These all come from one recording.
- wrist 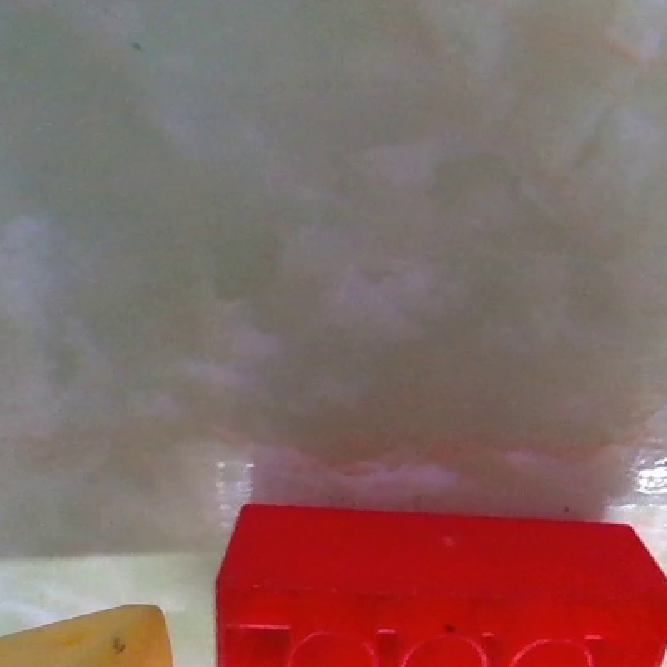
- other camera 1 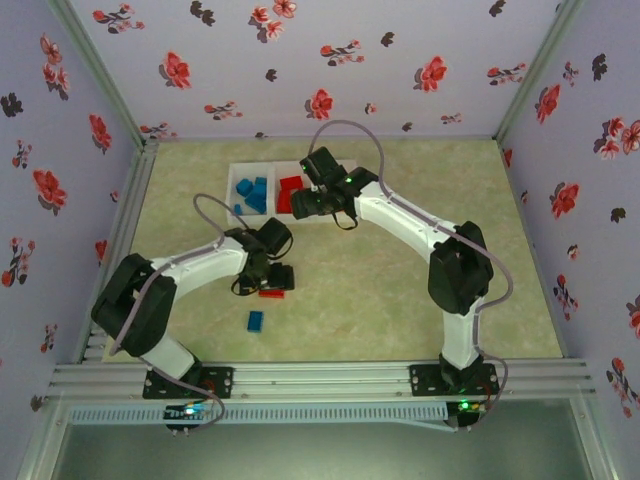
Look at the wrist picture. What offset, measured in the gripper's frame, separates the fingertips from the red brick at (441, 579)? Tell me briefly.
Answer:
It needs 1 mm right, 5 mm up and 1 mm back.
